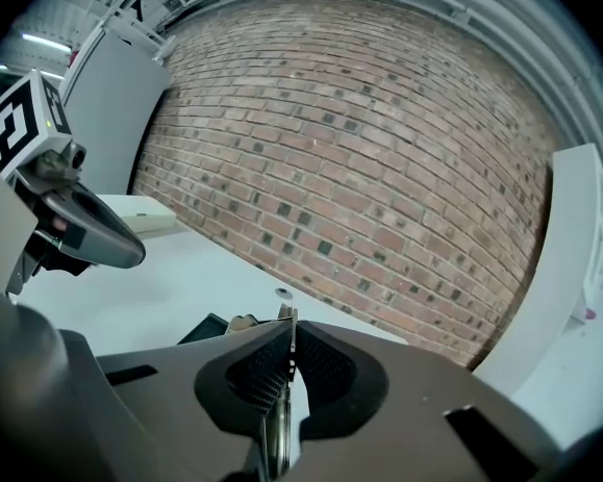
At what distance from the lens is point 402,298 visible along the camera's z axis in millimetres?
484

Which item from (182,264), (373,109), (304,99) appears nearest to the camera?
(182,264)

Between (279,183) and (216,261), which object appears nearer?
(216,261)

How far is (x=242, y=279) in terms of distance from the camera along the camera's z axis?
0.453 metres

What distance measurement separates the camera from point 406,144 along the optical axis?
1.383 feet

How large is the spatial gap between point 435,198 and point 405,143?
0.690 feet

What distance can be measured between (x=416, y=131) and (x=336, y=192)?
1.195 ft

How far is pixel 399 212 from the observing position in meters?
0.457

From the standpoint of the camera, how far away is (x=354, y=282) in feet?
1.679

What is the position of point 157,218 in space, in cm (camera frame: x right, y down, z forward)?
(-51.1, -8.3, 44.1)

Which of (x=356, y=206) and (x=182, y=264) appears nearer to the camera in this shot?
(x=182, y=264)

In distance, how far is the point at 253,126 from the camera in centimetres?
51.3

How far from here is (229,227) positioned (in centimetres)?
57.9

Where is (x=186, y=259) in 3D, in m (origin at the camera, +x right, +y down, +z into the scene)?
(-0.342, 0.055, 0.407)

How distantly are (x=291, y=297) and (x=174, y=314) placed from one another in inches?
12.61

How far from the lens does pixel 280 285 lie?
1.685 ft

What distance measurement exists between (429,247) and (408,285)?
0.494 feet

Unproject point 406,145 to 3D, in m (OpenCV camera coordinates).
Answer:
(0.351, -0.321, 0.422)

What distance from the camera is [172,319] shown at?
22.1 centimetres

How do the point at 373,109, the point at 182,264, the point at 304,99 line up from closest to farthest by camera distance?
the point at 182,264
the point at 373,109
the point at 304,99

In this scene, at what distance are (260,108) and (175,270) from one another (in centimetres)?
63.6

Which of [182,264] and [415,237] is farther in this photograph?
[415,237]

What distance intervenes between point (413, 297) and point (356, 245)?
29.2 cm
